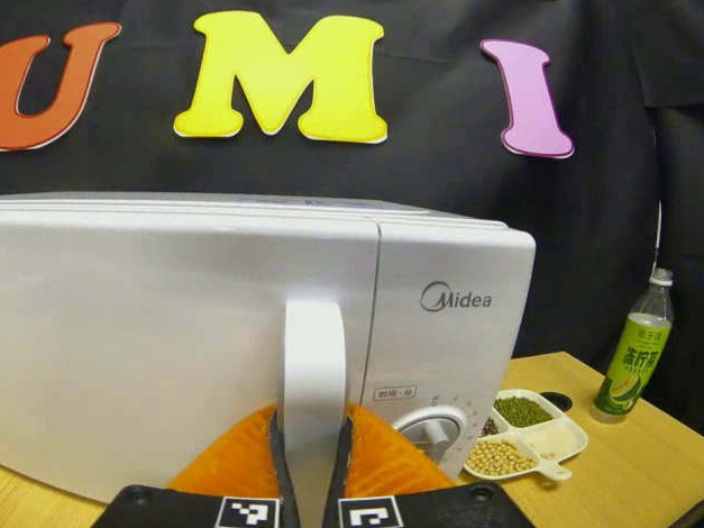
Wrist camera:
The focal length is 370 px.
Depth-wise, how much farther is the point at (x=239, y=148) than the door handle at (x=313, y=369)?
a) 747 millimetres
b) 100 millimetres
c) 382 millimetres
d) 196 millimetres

c

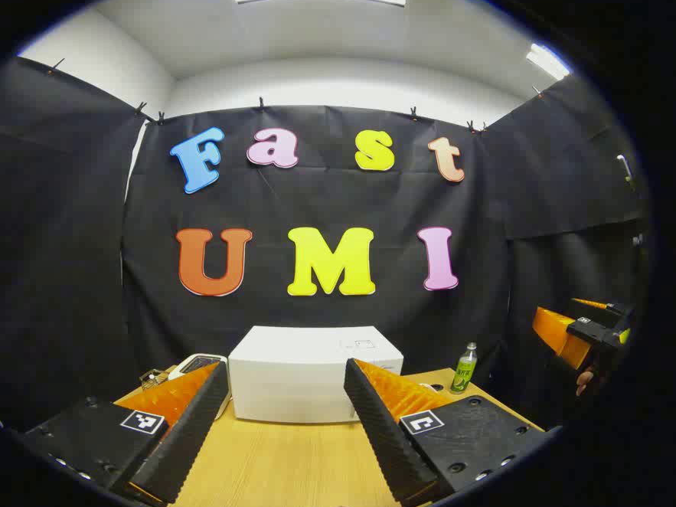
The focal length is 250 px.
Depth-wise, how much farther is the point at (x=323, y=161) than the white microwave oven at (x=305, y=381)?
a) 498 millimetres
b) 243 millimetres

a

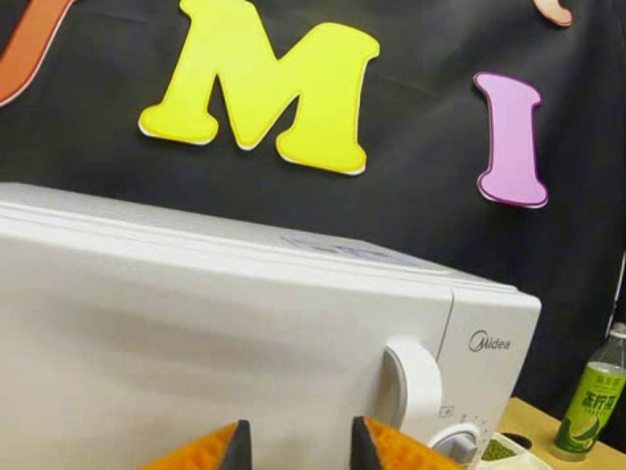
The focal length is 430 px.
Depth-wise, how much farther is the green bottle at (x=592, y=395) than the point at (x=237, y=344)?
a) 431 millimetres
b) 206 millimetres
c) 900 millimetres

b

